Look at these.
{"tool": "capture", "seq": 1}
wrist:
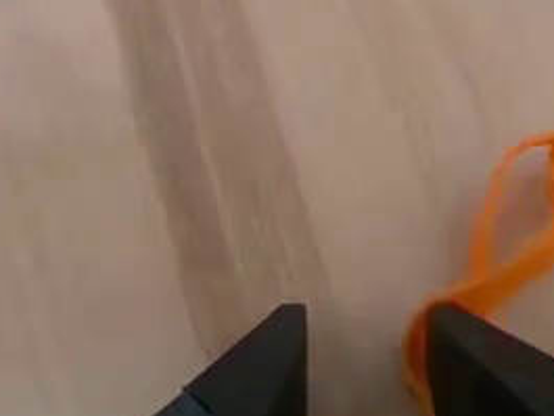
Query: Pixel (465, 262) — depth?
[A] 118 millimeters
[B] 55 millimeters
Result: [A] 118 millimeters
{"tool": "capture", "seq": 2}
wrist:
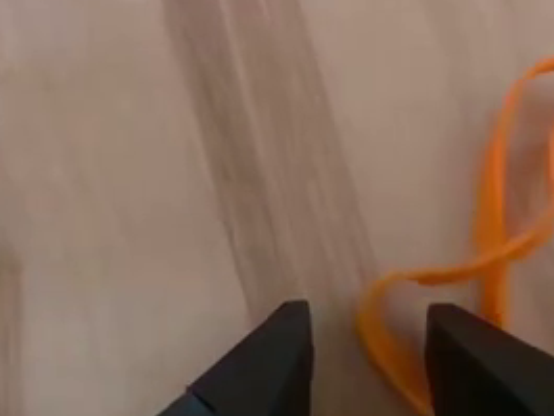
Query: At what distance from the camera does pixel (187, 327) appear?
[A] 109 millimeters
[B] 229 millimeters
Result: [A] 109 millimeters
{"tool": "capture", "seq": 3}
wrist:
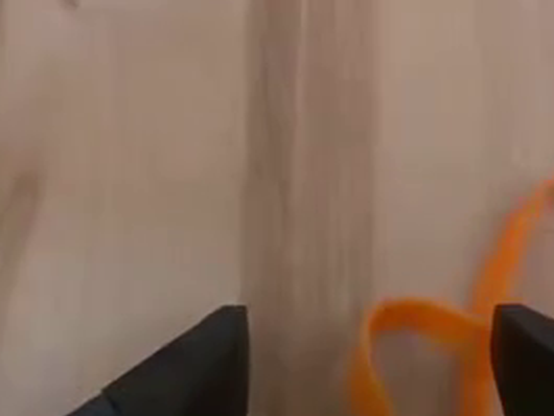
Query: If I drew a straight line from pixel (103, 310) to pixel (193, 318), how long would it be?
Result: 14 millimeters
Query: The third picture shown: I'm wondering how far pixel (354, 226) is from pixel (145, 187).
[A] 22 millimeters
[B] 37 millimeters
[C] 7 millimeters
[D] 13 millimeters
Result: [B] 37 millimeters
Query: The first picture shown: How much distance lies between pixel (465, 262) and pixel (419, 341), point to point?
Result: 17 millimeters
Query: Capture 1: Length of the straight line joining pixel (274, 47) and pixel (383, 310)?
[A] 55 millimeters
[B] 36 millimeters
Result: [A] 55 millimeters
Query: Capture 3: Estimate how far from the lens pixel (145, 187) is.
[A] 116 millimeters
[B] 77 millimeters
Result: [A] 116 millimeters
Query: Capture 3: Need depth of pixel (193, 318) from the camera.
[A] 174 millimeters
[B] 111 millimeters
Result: [B] 111 millimeters
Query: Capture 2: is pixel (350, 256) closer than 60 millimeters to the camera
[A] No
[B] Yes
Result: [A] No
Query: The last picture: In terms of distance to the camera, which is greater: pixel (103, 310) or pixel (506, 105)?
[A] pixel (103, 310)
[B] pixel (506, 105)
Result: [B] pixel (506, 105)
